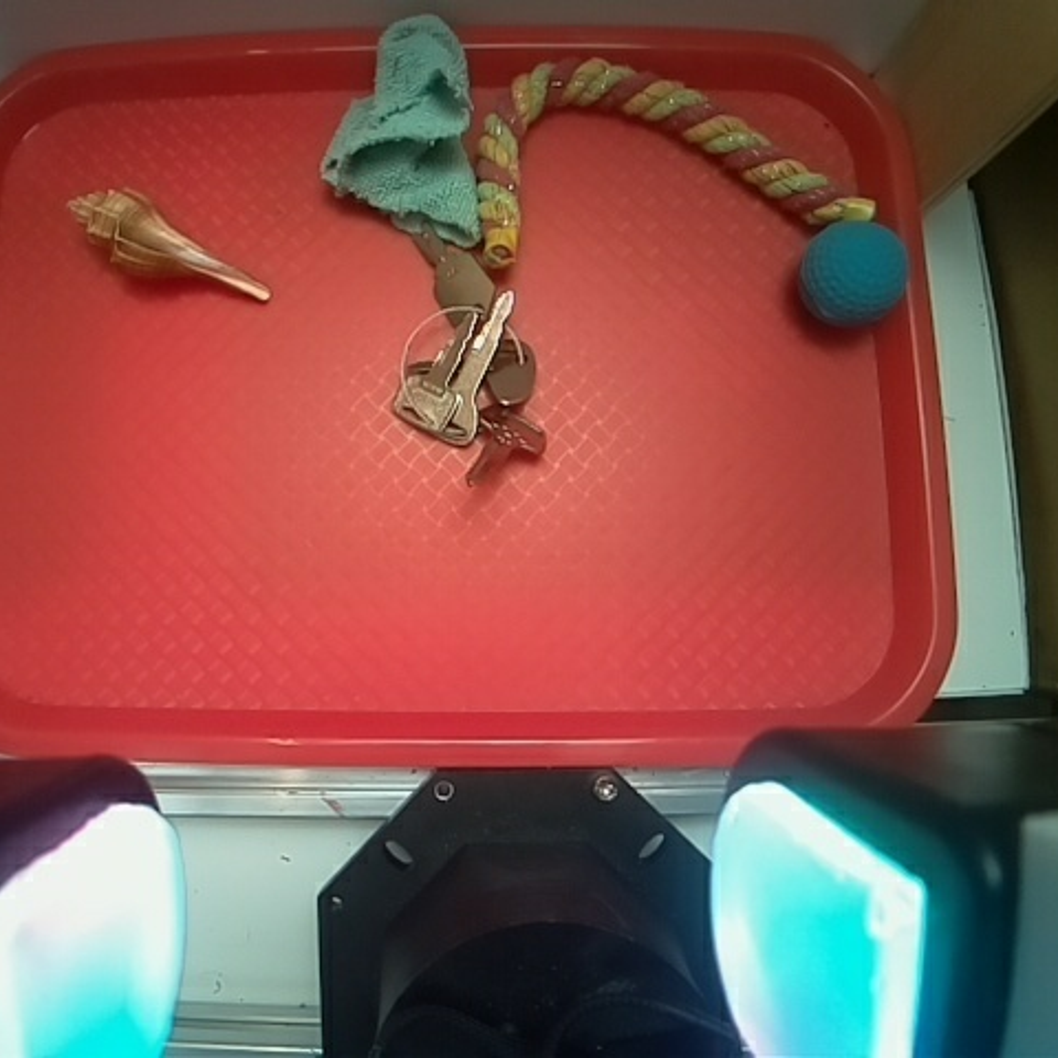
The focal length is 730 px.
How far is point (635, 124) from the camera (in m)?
0.30
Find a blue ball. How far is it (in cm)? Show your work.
Position in the image: (856, 258)
Endpoints: (801, 273), (907, 273)
Span in the image = 907 - 801 = 106 px
True span ≈ 3.8 cm
Depth = focal length × true span / span in the image = 730 × 3.8 / 106 = 26.2 cm
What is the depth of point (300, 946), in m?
0.28
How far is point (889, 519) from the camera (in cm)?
28.2
